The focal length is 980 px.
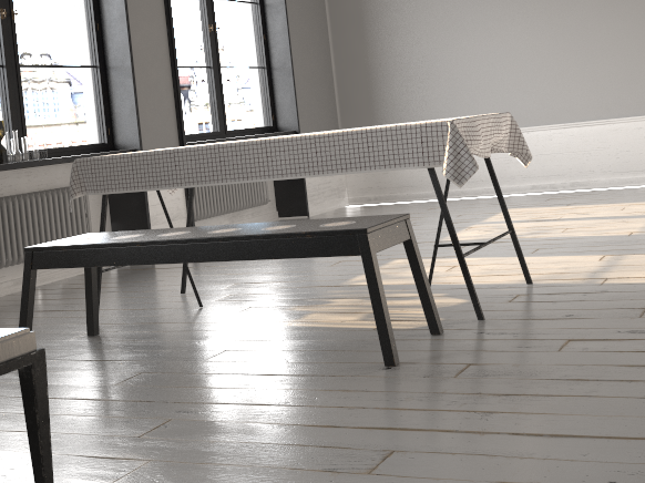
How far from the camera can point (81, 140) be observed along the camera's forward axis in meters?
51.9

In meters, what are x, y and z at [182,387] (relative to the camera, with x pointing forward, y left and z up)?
(3.38, 0.47, -0.48)

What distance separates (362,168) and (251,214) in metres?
4.79

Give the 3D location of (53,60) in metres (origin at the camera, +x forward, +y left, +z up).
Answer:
(50.16, 13.88, 9.32)

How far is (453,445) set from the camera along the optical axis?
2496 millimetres

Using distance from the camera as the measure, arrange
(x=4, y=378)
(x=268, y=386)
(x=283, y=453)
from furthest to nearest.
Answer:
(x=4, y=378), (x=268, y=386), (x=283, y=453)

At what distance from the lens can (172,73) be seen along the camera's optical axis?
23.6 feet

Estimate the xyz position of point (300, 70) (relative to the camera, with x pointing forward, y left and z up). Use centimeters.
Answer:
(896, 20, 158)

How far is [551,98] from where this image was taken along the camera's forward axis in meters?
8.63

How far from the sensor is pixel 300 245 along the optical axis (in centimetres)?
345

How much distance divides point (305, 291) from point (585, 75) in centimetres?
456

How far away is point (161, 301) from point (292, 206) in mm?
3875

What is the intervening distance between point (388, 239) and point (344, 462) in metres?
1.14

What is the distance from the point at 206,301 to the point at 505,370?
7.31 ft

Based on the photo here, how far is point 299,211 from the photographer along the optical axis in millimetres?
8931

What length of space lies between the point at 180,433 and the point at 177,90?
469 cm

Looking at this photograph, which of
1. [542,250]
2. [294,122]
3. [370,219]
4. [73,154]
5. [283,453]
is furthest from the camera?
[294,122]

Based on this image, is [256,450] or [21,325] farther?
[21,325]

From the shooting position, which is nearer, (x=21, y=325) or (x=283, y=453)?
(x=283, y=453)

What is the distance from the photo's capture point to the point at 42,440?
185 cm

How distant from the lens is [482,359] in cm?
327

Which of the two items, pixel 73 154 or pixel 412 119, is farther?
pixel 412 119

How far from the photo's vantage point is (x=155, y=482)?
2.49 meters
